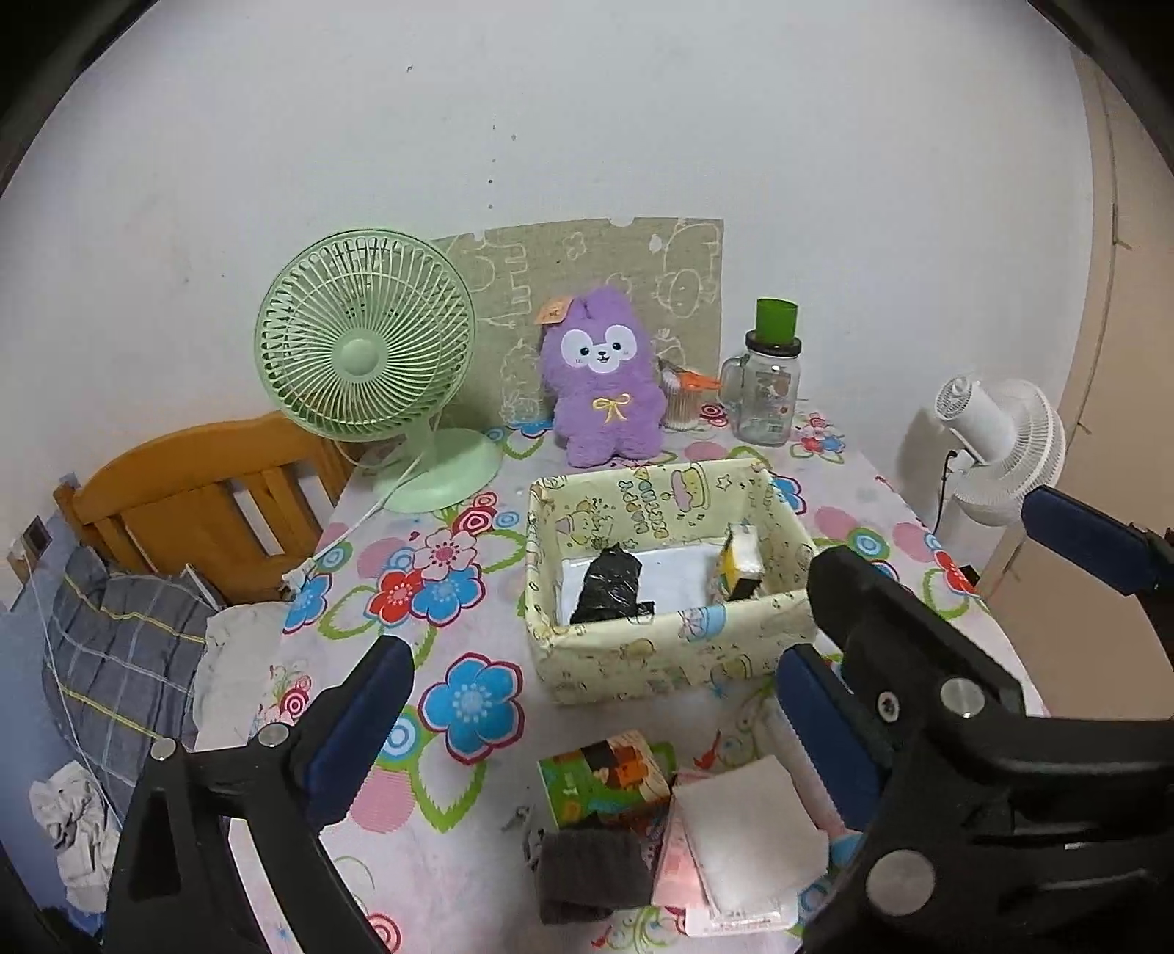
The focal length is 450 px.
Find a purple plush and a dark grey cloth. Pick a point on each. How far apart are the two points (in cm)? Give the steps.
Purple plush: at (604, 382), depth ≈ 51.5 cm
Dark grey cloth: at (594, 873), depth ≈ 18.0 cm
Difference across the image ≈ 34.0 cm
Depth difference = 51.5 - 18.0 = 33.5 cm
Straight-line distance = √(difference across the image² + depth difference²) = √(34.0² + 33.5²) = 47.7 cm
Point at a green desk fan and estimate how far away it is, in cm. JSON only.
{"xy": [366, 352], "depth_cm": 34.2}
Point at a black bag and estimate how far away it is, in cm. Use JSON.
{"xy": [608, 587], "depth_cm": 36.2}
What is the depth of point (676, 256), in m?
0.532
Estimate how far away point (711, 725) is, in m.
0.292
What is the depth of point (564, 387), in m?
0.531
